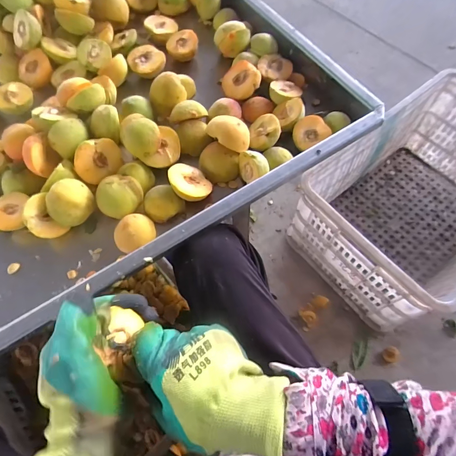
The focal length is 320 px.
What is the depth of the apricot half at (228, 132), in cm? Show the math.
Edge pixels: (209, 121), (249, 147)
Real size ≈ 7.2 cm
Size in pixels = sqrt((249 - 209)^2 + (147 - 121)^2) = 48 px
Distance from the camera = focal length * real size / size in pixels = 320 * 7.2 / 48 = 48.0 cm
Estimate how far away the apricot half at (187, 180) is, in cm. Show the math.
Edge pixels: (173, 165), (203, 199)
Real size ≈ 6.7 cm
Size in pixels = sqrt((203 - 173)^2 + (199 - 165)^2) = 45 px
Distance from the camera = focal length * real size / size in pixels = 320 * 6.7 / 45 = 47.6 cm
